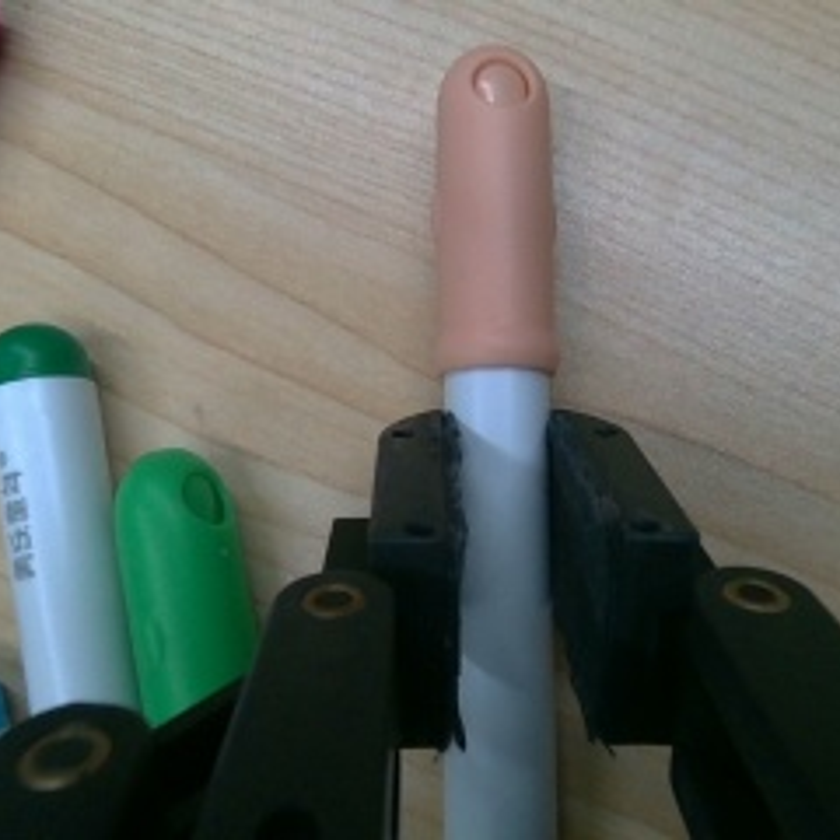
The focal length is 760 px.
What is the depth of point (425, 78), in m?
0.122
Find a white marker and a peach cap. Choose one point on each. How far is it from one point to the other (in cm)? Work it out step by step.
White marker: at (43, 425), depth ≈ 10.6 cm
Peach cap: at (491, 194), depth ≈ 8.6 cm
Gap in the image plane ≈ 6.6 cm
Depth gap = 10.6 - 8.6 = 2.0 cm
Straight-line distance = √(gap in the image plane² + depth gap²) = √(6.6² + 2.0²) = 6.9 cm
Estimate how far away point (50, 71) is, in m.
0.128
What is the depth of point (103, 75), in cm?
12.7
